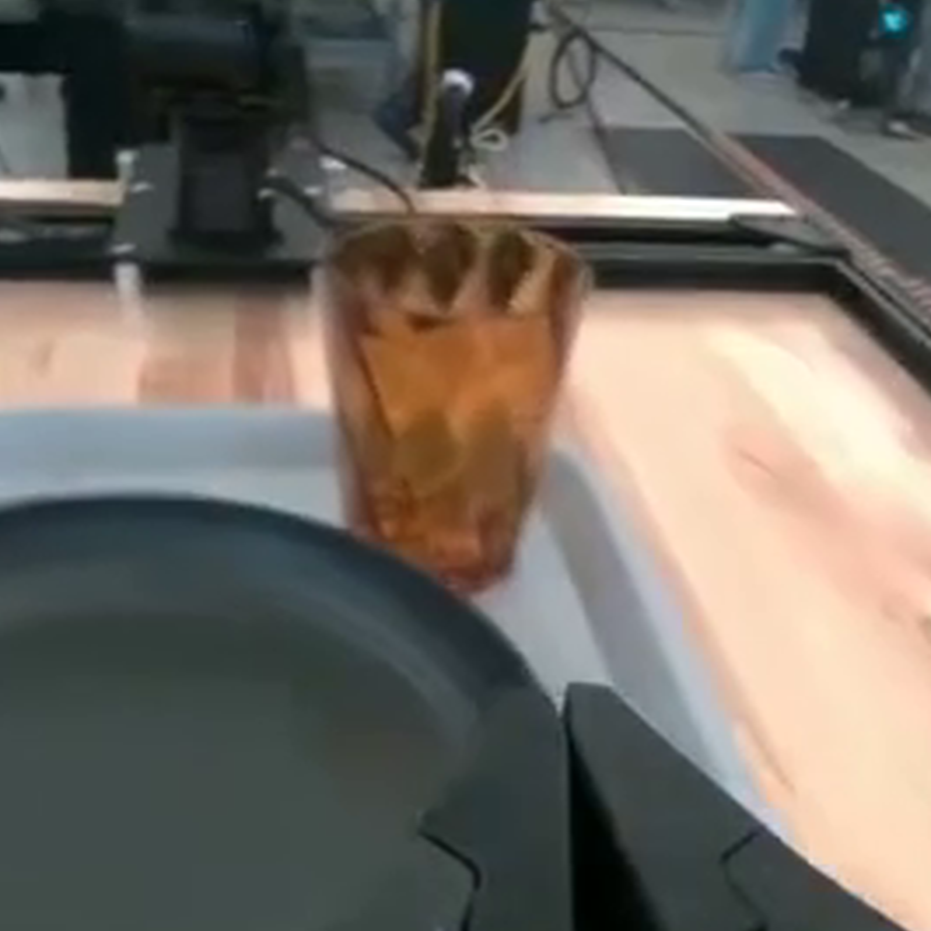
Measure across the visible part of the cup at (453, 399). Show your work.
Physical size ≈ 7.7 cm
Edge pixels: (329, 369), (550, 424)
Size in pixels = √((550 - 329)² + (424 - 369)²) = 228 px
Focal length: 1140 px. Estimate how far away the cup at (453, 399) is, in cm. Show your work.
Depth = focal length × physical size / size in pixels = 1140 × 7.7 / 228 = 38.5 cm
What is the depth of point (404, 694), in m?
0.332
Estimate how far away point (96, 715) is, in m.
0.326
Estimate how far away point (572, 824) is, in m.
0.079
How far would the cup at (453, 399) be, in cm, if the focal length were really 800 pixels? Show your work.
Depth = focal length × physical size / size in pixels = 800 × 7.7 / 228 = 27.0 cm
